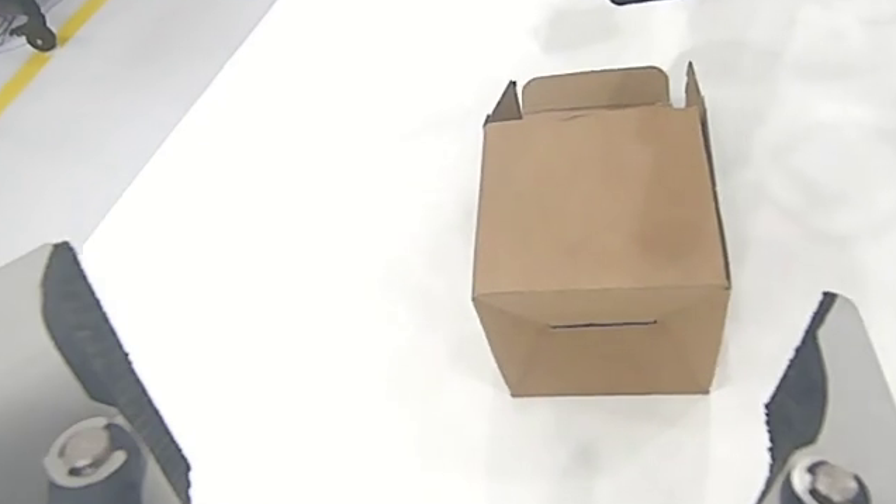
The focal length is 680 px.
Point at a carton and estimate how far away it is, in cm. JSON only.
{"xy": [602, 247], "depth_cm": 22.4}
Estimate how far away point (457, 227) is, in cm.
34.2
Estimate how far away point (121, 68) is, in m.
1.720
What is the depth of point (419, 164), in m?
0.373
